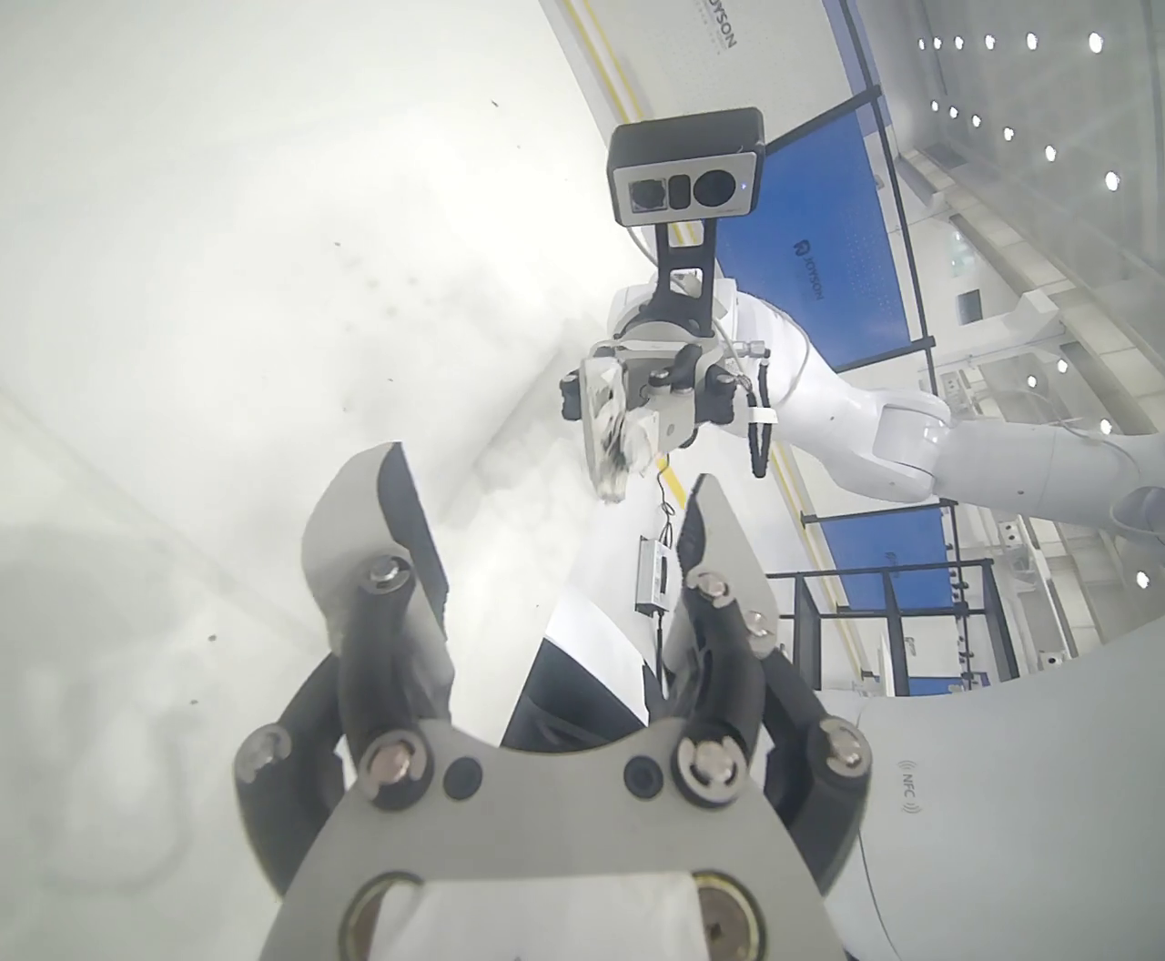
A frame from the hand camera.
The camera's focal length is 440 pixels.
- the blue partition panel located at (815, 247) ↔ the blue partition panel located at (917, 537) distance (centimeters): 261.5
